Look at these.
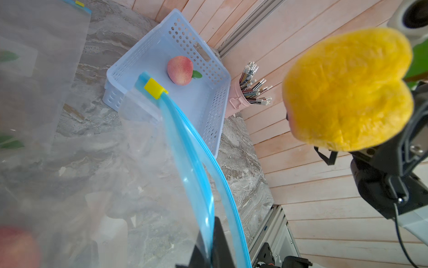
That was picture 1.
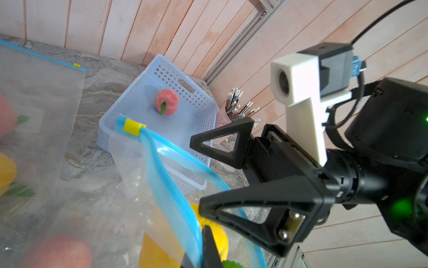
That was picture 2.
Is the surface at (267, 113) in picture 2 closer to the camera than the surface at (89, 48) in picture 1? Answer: No.
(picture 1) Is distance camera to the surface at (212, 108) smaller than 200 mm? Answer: No.
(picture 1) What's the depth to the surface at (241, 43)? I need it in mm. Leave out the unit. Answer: 666
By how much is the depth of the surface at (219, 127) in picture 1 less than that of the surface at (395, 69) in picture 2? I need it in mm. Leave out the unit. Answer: 99
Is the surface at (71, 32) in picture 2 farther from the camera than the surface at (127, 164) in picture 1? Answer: Yes.
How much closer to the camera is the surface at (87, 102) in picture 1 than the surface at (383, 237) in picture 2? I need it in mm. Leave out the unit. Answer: 265
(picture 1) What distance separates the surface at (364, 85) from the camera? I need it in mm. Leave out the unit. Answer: 88
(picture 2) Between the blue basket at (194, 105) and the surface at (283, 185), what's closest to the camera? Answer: surface at (283, 185)
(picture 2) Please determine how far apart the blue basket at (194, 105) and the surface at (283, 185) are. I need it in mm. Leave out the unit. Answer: 509
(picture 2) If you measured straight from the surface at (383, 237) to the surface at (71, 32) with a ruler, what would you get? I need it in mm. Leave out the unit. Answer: 990
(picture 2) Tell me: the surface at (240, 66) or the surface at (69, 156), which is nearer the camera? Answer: surface at (69, 156)
